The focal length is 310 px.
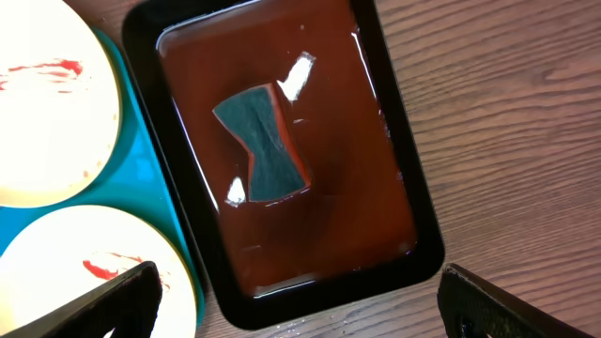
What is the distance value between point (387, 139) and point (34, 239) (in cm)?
32.5

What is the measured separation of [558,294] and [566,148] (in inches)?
5.31

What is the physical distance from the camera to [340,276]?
279 millimetres

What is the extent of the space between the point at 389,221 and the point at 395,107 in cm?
10.1

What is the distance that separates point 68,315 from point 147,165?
0.761 ft

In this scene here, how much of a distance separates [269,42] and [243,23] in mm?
28

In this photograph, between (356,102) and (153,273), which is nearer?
(153,273)

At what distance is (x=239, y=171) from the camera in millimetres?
272

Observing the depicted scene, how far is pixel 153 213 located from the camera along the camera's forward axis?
276mm

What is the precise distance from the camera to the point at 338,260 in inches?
10.98

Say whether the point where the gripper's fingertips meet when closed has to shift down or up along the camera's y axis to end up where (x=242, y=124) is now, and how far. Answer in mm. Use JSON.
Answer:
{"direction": "up", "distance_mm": 69}

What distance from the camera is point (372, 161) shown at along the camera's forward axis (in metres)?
0.268

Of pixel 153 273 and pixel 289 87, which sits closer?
pixel 153 273

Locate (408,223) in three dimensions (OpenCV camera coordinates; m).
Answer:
(0.099, 0.050, 0.273)

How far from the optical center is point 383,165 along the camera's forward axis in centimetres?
26.8

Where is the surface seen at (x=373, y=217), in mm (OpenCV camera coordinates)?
(68, 45, 273)

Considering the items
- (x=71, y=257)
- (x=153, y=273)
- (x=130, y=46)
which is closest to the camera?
(x=153, y=273)

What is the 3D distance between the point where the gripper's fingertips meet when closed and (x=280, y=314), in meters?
0.187

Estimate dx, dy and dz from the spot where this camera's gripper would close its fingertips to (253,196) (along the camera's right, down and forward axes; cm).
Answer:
(-3.7, -1.1, 15.7)

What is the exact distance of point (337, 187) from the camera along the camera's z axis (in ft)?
0.890

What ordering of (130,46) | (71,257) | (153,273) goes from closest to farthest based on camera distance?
1. (153,273)
2. (130,46)
3. (71,257)

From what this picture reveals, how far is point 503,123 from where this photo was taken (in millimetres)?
264

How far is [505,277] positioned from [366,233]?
5.39 inches

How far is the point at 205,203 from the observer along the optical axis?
0.271m

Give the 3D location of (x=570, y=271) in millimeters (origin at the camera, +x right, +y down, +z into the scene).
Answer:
(250, 96, 277)

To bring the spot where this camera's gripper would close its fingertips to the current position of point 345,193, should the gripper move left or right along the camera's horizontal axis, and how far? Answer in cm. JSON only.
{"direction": "right", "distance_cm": 4.2}
